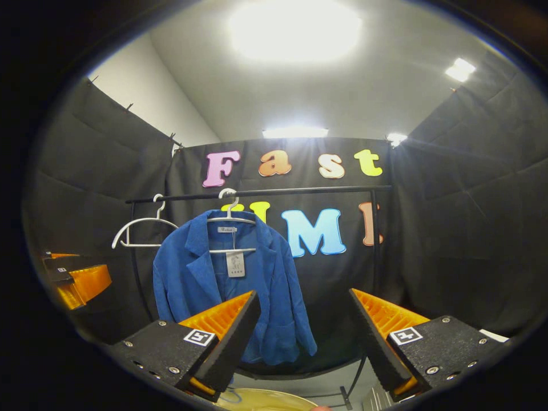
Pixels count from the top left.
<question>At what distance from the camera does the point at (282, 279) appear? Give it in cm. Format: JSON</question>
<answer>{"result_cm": 51.0}</answer>
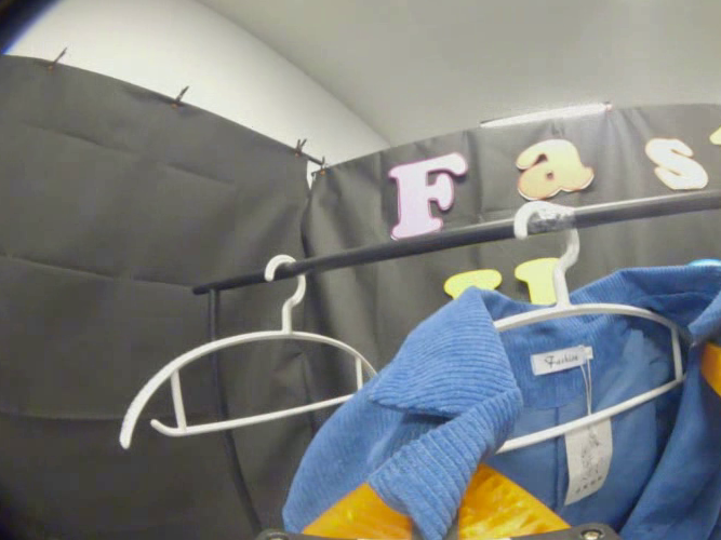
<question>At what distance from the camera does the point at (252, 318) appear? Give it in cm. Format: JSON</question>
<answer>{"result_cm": 108.2}</answer>
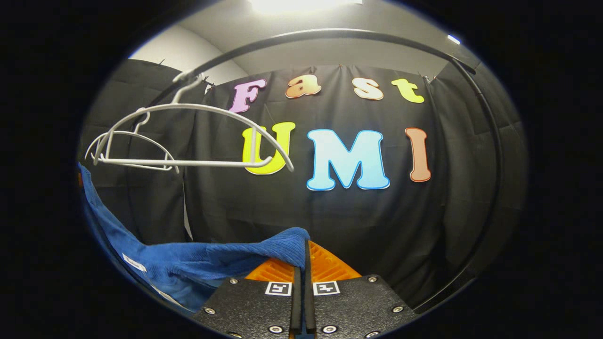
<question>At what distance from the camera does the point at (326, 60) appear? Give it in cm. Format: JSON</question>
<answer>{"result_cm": 173.8}</answer>
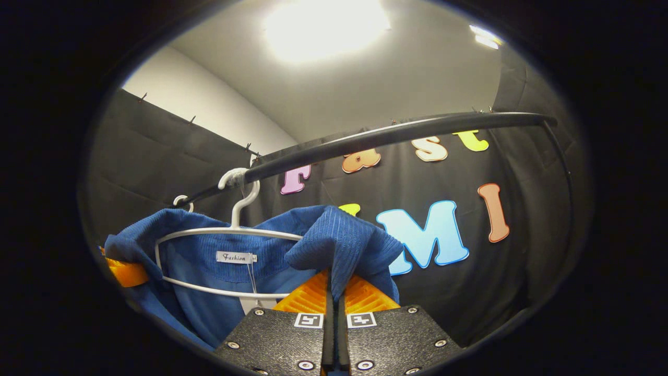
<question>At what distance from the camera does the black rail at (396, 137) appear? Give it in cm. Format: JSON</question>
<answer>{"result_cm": 12.7}</answer>
